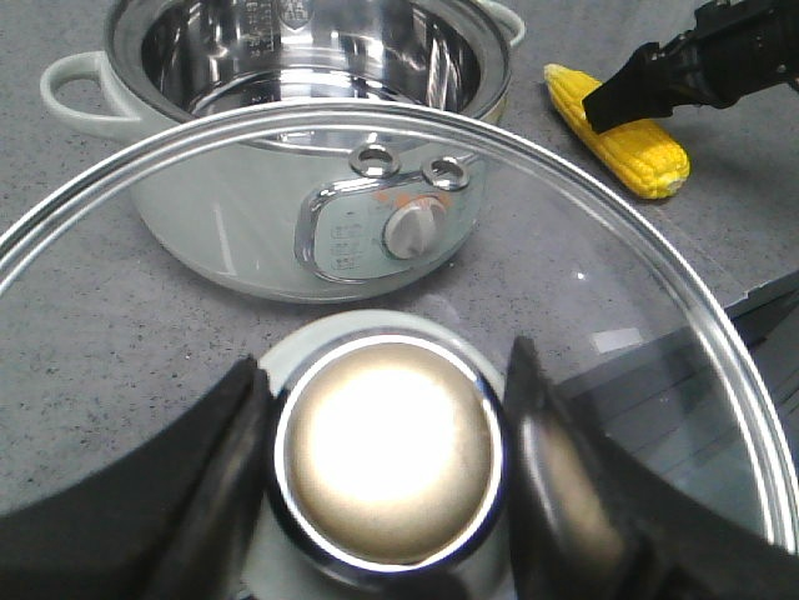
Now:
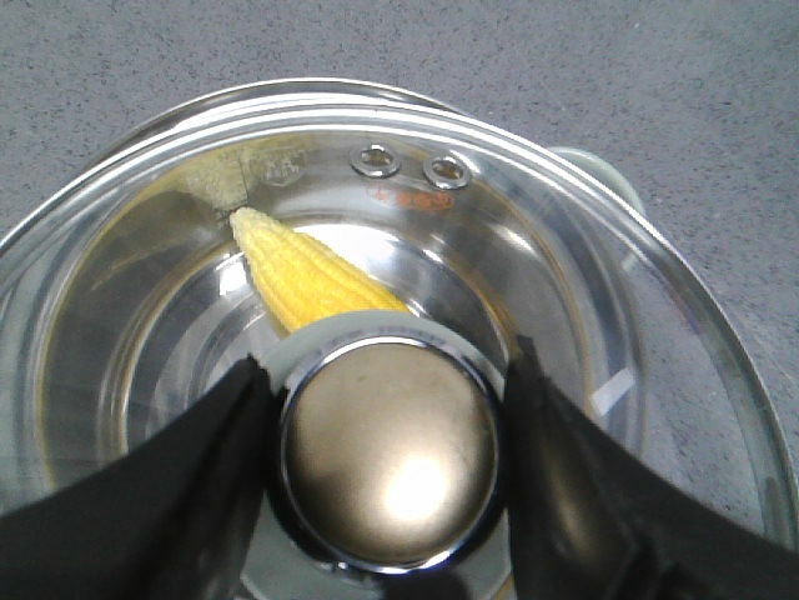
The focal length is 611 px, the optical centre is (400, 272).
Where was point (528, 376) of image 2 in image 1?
on the gripper
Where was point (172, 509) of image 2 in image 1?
on the gripper
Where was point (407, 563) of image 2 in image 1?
moved
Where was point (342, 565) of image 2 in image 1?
moved
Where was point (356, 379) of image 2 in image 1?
moved
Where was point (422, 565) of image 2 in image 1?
moved
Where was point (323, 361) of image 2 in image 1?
moved
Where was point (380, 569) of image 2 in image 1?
moved
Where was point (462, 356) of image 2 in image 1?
moved
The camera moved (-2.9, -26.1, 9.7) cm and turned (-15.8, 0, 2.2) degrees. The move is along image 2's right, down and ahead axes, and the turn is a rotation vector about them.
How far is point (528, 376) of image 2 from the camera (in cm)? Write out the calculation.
In image 1: it moves with the camera, so can't triangulate
Depth ≈ 10.9 cm
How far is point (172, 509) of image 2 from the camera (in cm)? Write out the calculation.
In image 1: it moves with the camera, so can't triangulate
Depth ≈ 7.1 cm
